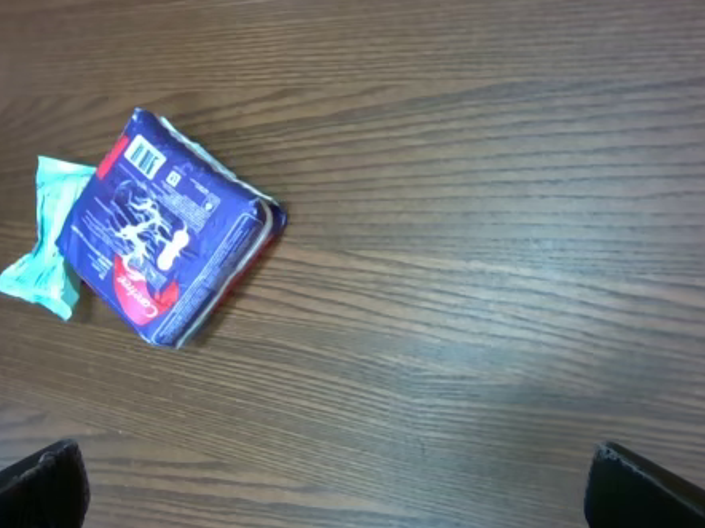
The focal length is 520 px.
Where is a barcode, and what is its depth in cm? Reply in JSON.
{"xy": [144, 155], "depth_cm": 35.8}
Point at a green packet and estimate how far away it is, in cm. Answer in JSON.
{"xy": [39, 279], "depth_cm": 41.6}
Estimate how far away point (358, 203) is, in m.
0.364
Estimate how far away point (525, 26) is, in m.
0.337
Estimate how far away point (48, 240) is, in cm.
42.0
